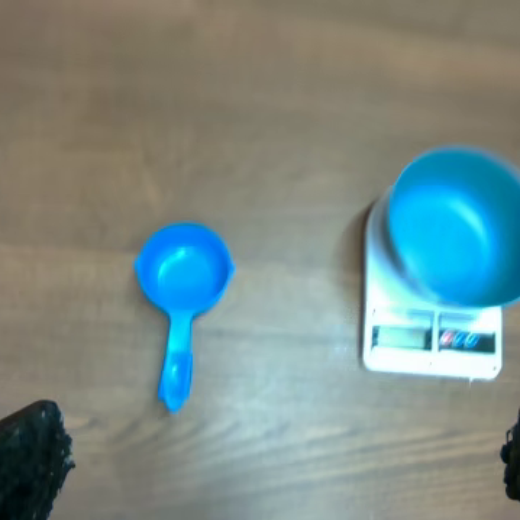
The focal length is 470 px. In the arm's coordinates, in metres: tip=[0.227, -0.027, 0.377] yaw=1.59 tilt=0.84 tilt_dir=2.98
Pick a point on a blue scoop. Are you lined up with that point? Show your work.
Blue scoop: at (186, 267)
Spot straight below the gripper: (216, 437)
Offset right in the picture ~ -0.042 m
Offset up in the picture ~ 0.162 m
Picture right, in the arm's axes = (cos(yaw), sin(yaw)) = (cos(1.59), sin(1.59)) = (-0.019, 1.000)
Picture up, in the arm's axes = (-sin(yaw), cos(yaw)) = (-1.000, -0.019)
Move = offset right * picture right + offset up * picture up = -0.042 * (-0.019, 1.000) + 0.162 * (-1.000, -0.019) = (-0.161, -0.045) m
New position = tip + move = (0.227, -0.027) + (-0.161, -0.045) = (0.066, -0.072) m
Length of the move = sqrt((-0.161)**2 + (-0.045)**2) = 0.167 m
Lined up (within 0.02 m)? 0.167 >= 0.02, so no
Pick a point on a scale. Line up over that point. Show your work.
Scale: at (436, 339)
Spot straight below the gripper: (216, 437)
Offset right in the picture ~ 0.224 m
Offset up in the picture ~ 0.100 m
Picture right, in the arm's axes = (cos(yaw), sin(yaw)) = (cos(1.59), sin(1.59)) = (-0.019, 1.000)
Picture up, in the arm's axes = (-sin(yaw), cos(yaw)) = (-1.000, -0.019)
Move = offset right * picture right + offset up * picture up = 0.224 * (-0.019, 1.000) + 0.100 * (-1.000, -0.019) = (-0.104, 0.222) m
New position = tip + move = (0.227, -0.027) + (-0.104, 0.222) = (0.123, 0.195) m
Length of the move = sqrt((-0.104)**2 + 0.222**2) = 0.245 m
Lined up before moving (within 0.02 m)? 0.245 >= 0.02, so no
